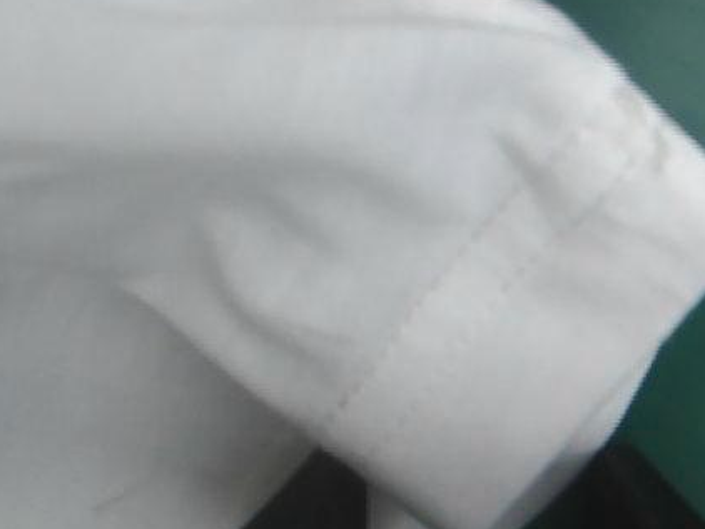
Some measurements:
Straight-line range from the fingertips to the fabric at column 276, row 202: 5.8 cm.
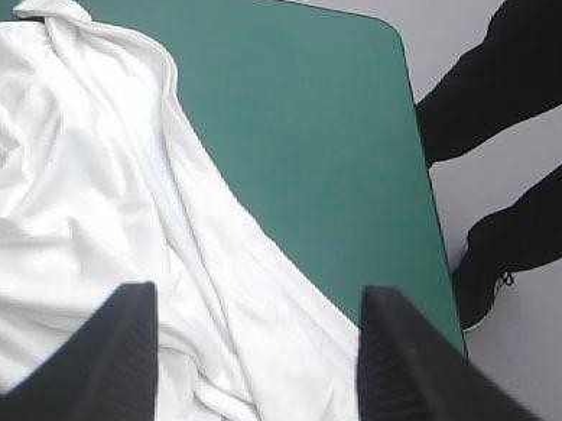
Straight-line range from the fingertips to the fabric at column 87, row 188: 43.1 cm.
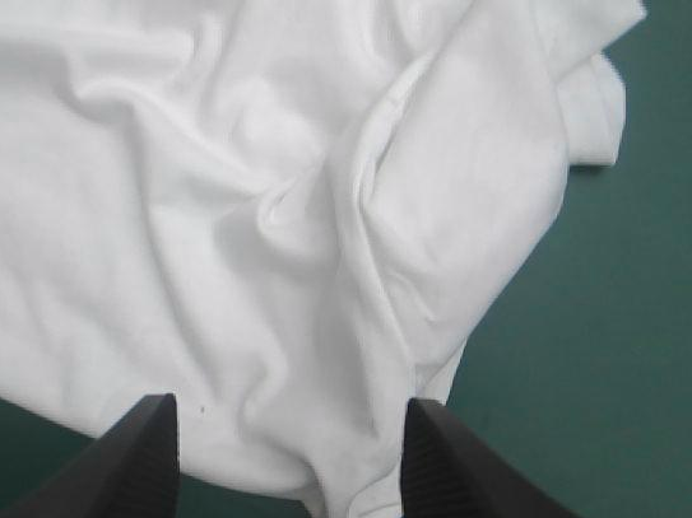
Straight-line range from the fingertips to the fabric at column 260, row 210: 16.0 cm.
